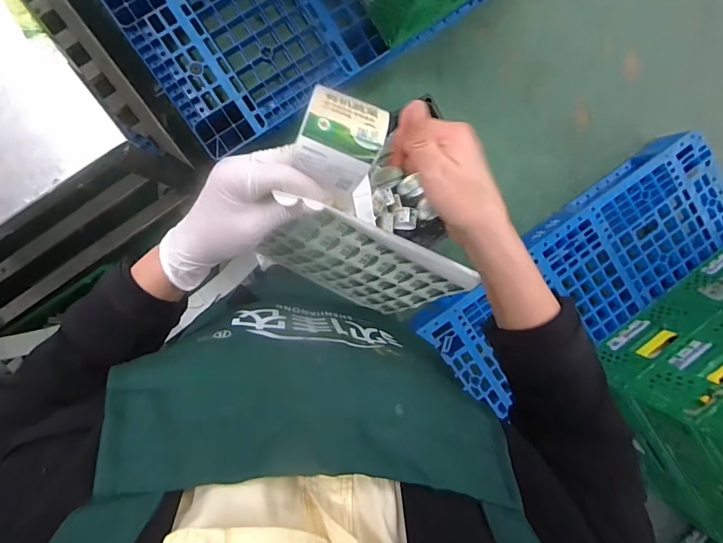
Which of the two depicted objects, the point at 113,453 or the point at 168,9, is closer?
the point at 113,453

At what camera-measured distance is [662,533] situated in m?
1.732

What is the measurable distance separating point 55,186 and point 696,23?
7.044 ft

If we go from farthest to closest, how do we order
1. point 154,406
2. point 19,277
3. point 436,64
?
point 436,64
point 19,277
point 154,406

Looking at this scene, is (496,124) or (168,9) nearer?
(168,9)

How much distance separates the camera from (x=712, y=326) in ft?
3.917

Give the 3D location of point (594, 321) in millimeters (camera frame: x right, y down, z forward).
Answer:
(797, 169, 1416)

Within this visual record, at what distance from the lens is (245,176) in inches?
11.19

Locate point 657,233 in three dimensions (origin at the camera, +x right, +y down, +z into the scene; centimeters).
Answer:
(102.2, -13.4, 142.3)

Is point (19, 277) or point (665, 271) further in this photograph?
point (665, 271)

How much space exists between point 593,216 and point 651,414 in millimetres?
620

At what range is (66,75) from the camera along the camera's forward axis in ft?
1.636

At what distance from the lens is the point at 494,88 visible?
1.445 meters

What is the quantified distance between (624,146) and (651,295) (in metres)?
0.627

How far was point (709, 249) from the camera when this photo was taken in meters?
1.449

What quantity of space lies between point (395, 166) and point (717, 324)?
133.2 centimetres

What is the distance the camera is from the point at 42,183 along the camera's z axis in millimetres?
504

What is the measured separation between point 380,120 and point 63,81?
45.3cm

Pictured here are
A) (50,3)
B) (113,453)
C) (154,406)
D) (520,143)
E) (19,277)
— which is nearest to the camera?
(113,453)

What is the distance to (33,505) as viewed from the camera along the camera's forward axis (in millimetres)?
193

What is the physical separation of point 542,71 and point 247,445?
1.583 metres

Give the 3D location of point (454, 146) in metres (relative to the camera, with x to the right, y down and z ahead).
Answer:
(0.064, -0.086, 0.280)

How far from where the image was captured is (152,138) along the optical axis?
1090 millimetres
